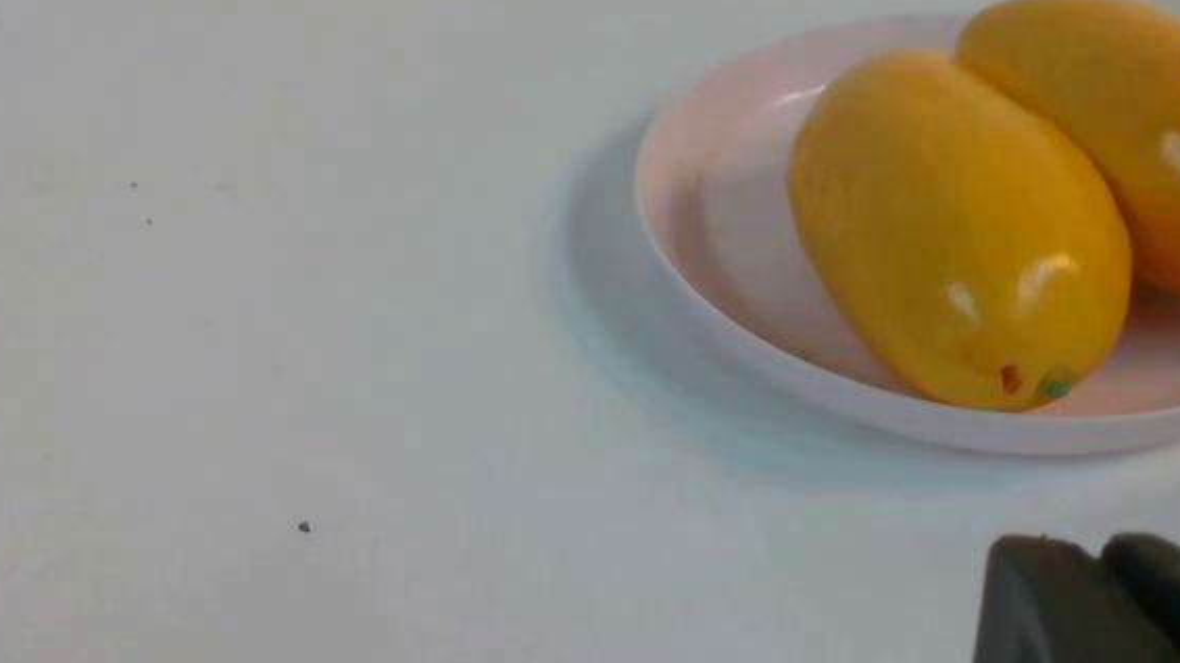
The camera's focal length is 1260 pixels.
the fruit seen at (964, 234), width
6.2 centimetres
